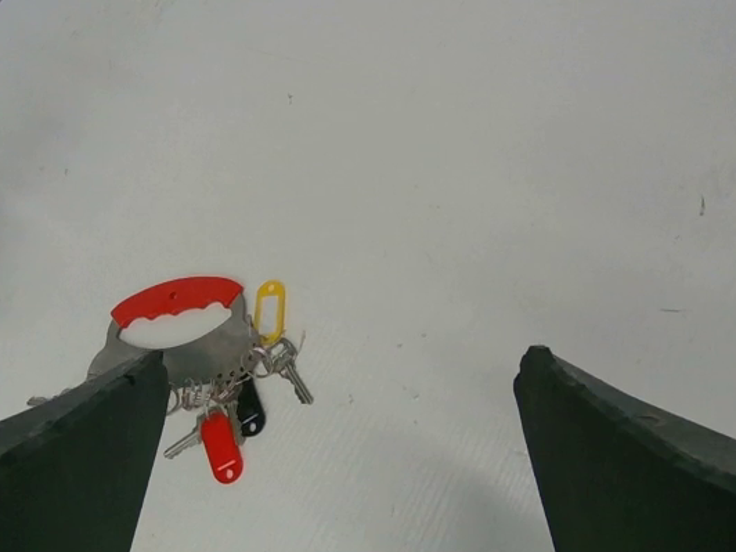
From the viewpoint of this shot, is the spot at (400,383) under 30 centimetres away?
No

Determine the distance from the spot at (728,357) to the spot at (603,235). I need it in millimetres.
That's roughly 97 millimetres.

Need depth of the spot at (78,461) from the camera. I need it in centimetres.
About 9.7 centimetres from the camera.

